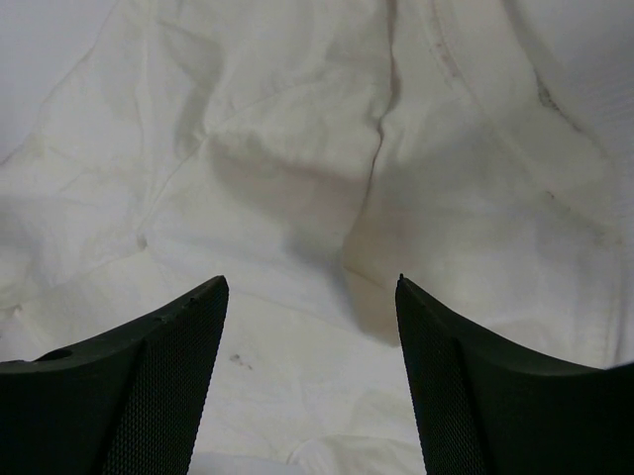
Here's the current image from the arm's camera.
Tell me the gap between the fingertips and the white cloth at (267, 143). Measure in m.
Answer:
0.095
